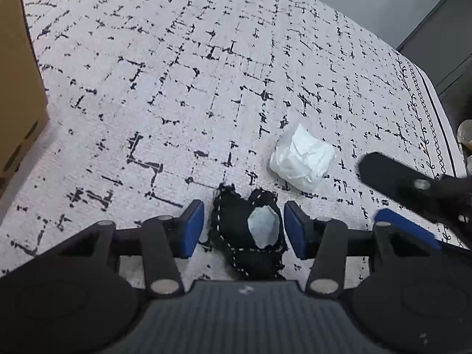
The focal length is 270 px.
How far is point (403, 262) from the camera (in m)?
0.063
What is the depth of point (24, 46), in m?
0.086
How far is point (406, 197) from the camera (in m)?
0.098
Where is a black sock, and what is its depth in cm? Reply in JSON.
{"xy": [238, 249], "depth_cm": 14.4}
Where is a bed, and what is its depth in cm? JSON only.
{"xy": [183, 52], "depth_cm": 23.4}
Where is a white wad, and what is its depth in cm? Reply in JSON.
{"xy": [302, 158], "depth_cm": 18.9}
